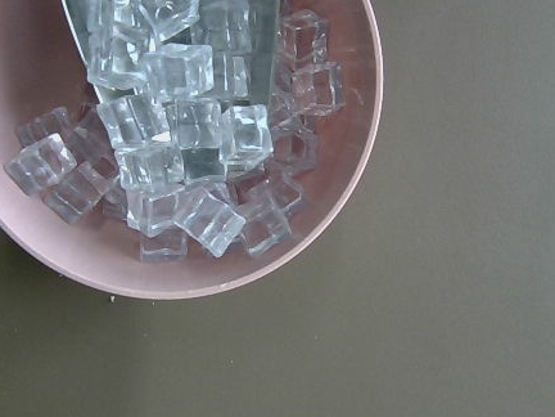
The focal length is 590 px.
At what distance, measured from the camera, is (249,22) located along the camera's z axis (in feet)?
0.894

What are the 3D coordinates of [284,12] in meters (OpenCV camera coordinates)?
(0.004, -0.105, 0.317)

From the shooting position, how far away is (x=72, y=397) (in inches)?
14.55

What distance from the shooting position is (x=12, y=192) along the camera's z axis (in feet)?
0.937

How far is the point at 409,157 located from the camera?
370mm

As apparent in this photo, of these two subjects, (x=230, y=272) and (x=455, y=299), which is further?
(x=455, y=299)

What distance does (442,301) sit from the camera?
1.238ft

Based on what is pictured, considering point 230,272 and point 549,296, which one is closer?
point 230,272

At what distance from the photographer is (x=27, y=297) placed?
1.194 ft

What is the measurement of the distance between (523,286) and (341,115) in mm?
170

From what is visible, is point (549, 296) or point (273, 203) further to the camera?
point (549, 296)

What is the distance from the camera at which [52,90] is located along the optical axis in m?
0.330

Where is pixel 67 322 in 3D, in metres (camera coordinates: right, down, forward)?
(-0.131, 0.071, 0.366)

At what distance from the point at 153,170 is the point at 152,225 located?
0.087ft

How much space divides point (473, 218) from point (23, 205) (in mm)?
261

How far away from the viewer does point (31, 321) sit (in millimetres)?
365

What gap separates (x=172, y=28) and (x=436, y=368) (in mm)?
261

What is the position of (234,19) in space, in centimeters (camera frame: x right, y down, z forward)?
(-2.0, -8.7, 27.2)

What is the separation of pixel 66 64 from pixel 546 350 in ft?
1.119

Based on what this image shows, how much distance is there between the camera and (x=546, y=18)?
0.369 m

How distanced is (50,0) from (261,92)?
130 millimetres
